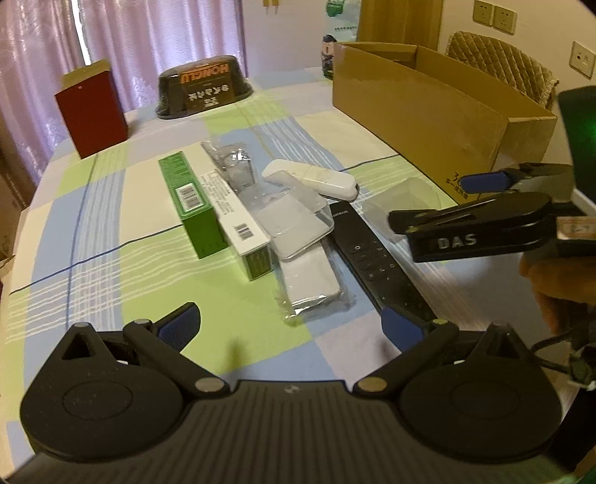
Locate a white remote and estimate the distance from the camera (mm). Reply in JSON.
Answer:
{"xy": [313, 179], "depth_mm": 306}

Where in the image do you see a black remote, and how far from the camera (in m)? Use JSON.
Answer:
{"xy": [376, 261], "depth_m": 0.228}

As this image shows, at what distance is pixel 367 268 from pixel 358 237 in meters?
0.034

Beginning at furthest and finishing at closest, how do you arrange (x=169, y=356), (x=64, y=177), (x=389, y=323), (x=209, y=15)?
(x=209, y=15) > (x=64, y=177) > (x=389, y=323) > (x=169, y=356)

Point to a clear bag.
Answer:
[313, 287]

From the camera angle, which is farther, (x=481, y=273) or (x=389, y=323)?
(x=481, y=273)

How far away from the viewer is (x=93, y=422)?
3.8 cm

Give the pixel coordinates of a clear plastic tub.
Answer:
(291, 223)

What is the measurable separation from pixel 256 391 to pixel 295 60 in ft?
3.437

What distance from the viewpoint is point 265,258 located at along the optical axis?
0.227 meters

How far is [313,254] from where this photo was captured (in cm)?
23.1

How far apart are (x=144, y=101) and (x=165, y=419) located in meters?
1.547

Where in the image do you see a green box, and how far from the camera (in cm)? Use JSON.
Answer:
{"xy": [190, 201], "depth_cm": 22.8}

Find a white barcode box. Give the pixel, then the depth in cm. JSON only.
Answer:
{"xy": [235, 216], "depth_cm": 23.7}

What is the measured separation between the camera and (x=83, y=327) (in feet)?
0.242

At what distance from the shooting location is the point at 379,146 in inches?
14.96

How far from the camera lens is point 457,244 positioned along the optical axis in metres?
0.126

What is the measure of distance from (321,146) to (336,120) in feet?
0.312

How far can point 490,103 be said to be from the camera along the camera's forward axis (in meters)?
0.350

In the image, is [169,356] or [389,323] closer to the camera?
[169,356]

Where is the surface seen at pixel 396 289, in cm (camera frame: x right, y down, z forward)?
(8.4, 4.1, 20.9)

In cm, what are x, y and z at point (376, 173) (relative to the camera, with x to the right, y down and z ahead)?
(10.7, -8.2, 33.7)

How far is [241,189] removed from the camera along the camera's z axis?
0.900 ft
